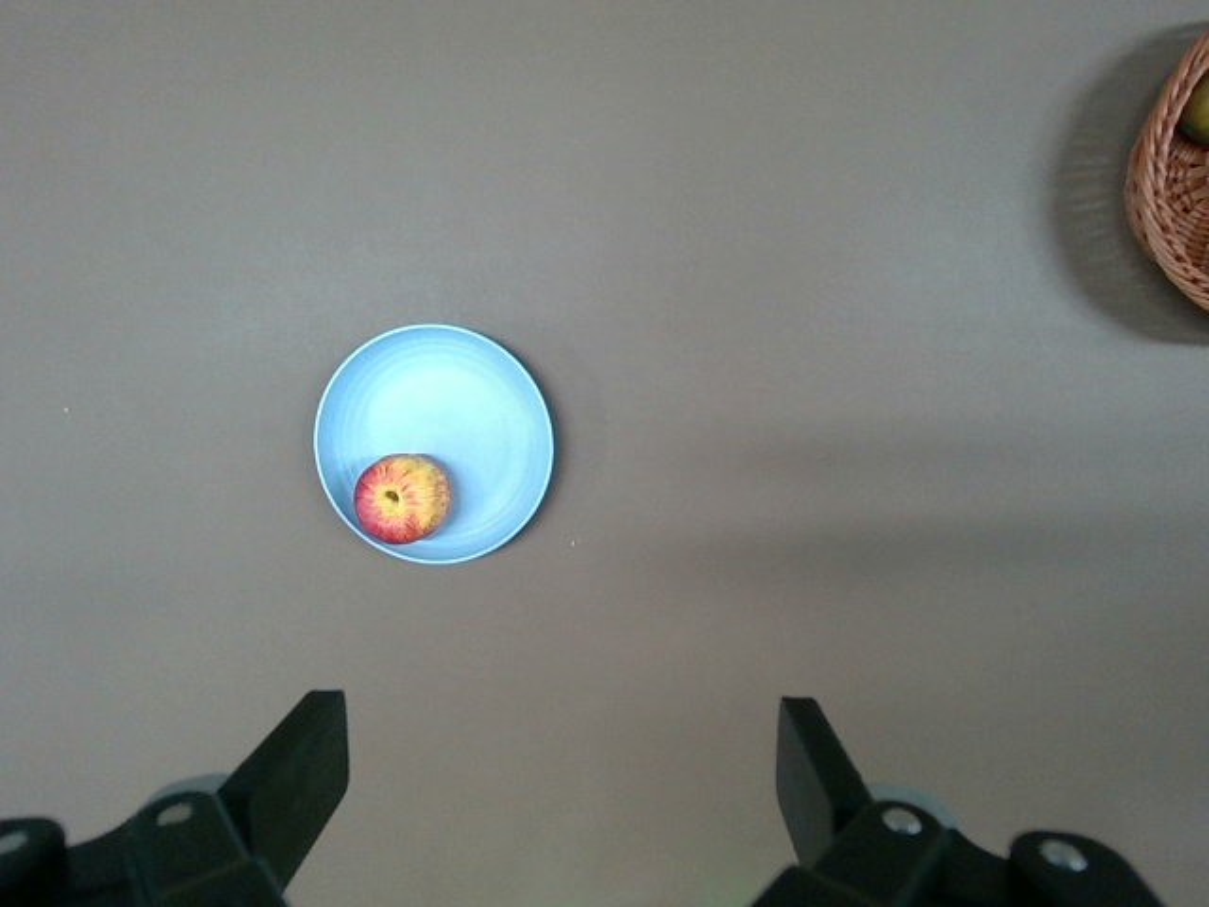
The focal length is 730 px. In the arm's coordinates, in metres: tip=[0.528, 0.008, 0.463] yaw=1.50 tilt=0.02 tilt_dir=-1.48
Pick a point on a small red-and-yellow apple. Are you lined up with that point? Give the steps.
Small red-and-yellow apple: at (401, 499)
Where the gripper would land: (608, 484)
Error right in the picture ~ -0.161 m
Error up in the picture ~ 0.000 m
Picture right, in the arm's axes = (cos(yaw), sin(yaw)) = (cos(1.50), sin(1.50)) = (0.071, 0.997)
Picture up, in the arm's axes = (-sin(yaw), cos(yaw)) = (-0.997, 0.071)
Move = error right * picture right + error up * picture up = -0.161 * (0.071, 0.997) + 0.000 * (-0.997, 0.071) = (-0.011, -0.161) m
Goal = tip + move = (0.528, 0.008) + (-0.011, -0.161) = (0.517, -0.153) m
Distance to move = sqrt((-0.011)**2 + (-0.161)**2) = 0.161 m
Lined up (within 0.02 m)? 0.161 >= 0.02, so no
